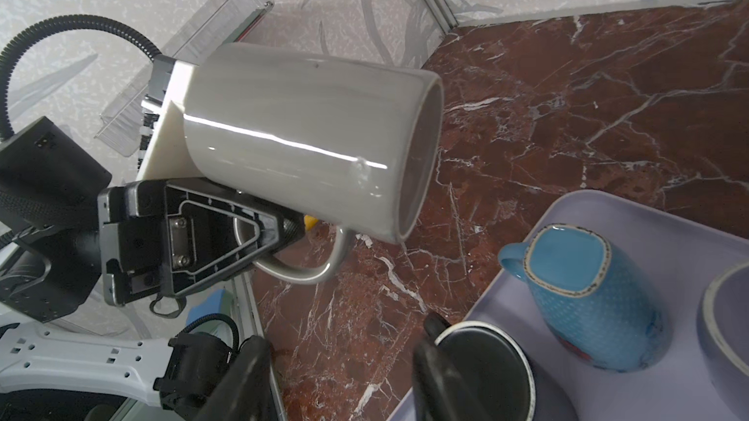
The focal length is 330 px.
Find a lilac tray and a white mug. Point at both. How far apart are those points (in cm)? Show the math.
Lilac tray: pixel (659, 409), depth ≈ 23.3 cm
White mug: pixel (310, 130), depth ≈ 14.0 cm
Gap across the image ≈ 29.8 cm
Depth gap = 23.3 - 14.0 = 9.3 cm
Straight-line distance = sqrt(gap across the image^2 + depth gap^2) = sqrt(29.8^2 + 9.3^2) = 31.2 cm
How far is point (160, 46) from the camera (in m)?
0.613
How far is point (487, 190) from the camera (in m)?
0.441
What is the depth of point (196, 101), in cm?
16.3
